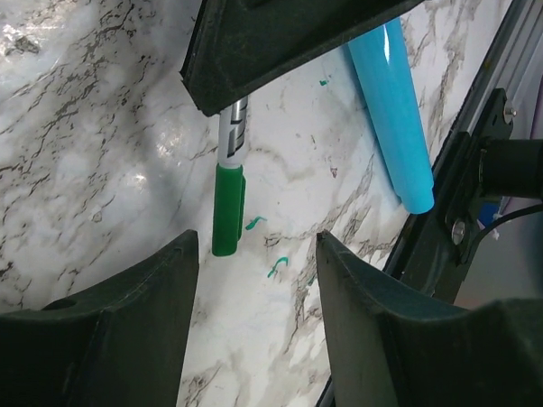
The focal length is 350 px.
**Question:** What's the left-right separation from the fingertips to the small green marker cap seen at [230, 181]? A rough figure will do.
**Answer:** 10 mm to the left

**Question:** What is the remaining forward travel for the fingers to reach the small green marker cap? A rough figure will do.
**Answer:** 12 mm

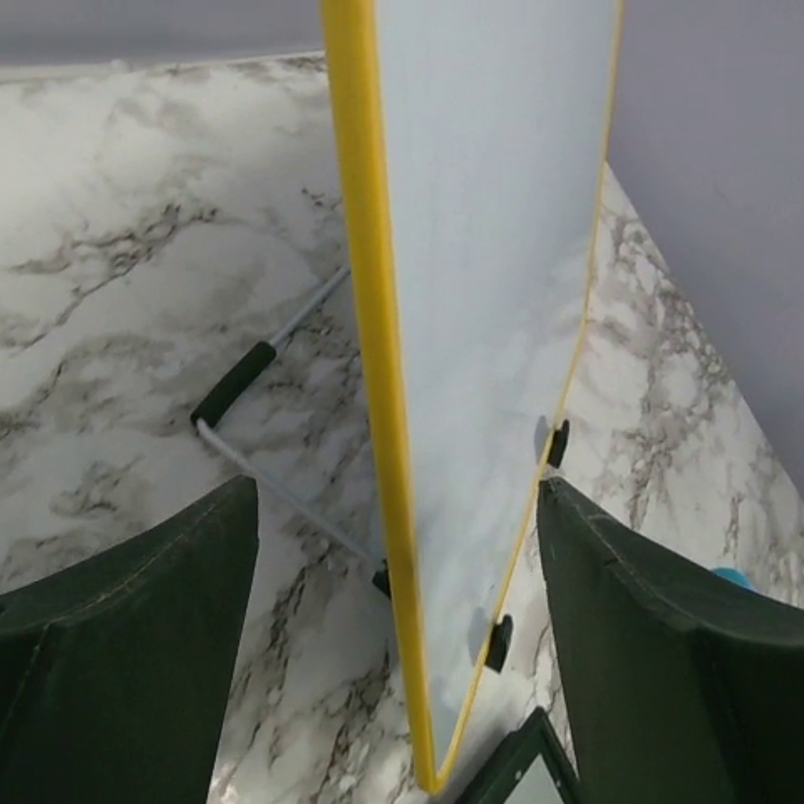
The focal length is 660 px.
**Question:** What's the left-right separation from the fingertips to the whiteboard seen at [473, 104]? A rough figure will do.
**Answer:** 16 mm to the right

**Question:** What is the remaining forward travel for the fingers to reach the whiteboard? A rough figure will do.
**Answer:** 59 mm

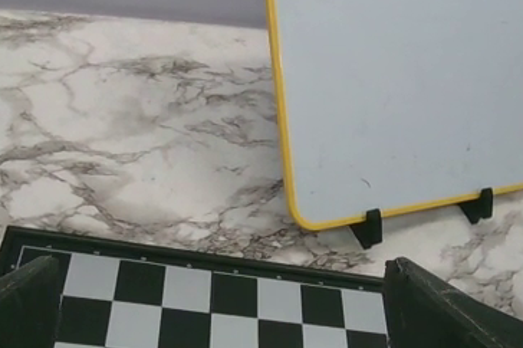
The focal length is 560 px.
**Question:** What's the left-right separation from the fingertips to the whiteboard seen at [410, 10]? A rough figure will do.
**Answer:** 155 mm to the right

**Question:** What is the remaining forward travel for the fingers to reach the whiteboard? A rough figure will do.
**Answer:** 378 mm

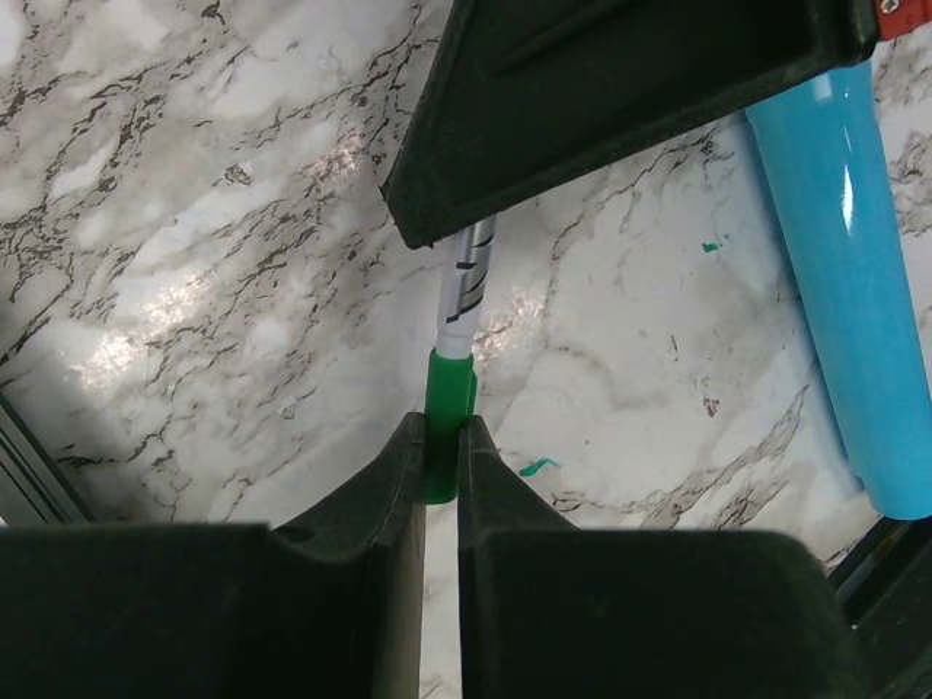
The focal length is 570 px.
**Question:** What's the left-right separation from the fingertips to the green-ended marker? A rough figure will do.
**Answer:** 2 mm to the right

